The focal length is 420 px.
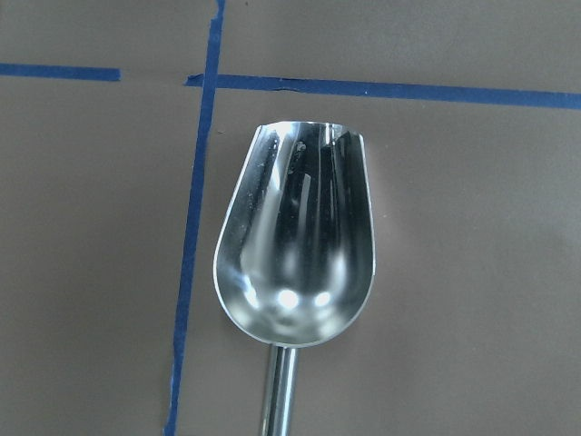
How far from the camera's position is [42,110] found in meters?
0.330

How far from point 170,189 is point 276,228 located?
0.090 meters

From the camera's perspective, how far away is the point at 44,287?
32.7 centimetres

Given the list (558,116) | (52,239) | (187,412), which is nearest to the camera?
(558,116)

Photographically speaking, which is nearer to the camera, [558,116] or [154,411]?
[558,116]

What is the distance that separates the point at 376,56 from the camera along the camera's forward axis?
0.291 metres

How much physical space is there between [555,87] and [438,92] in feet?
0.240

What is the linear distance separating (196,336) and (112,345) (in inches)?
2.66

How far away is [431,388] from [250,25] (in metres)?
0.283

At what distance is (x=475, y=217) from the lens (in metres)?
0.279

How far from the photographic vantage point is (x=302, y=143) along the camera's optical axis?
287mm

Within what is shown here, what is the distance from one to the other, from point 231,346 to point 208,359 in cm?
2.0

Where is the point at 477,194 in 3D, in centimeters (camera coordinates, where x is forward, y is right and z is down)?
(27.9, 12.3, -1.4)

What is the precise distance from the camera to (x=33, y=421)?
0.325 meters

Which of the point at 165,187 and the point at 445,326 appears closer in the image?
the point at 445,326

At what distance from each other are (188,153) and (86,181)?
0.277 ft

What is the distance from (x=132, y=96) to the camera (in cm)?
31.8

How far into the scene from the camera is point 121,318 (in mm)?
316

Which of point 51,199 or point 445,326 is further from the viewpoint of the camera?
point 51,199

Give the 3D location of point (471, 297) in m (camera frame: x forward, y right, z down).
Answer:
(0.278, 0.119, 0.054)

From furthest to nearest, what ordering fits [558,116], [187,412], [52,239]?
[52,239], [187,412], [558,116]

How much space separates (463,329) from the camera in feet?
0.914

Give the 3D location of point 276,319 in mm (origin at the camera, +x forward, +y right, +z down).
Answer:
(265, -10, 65)
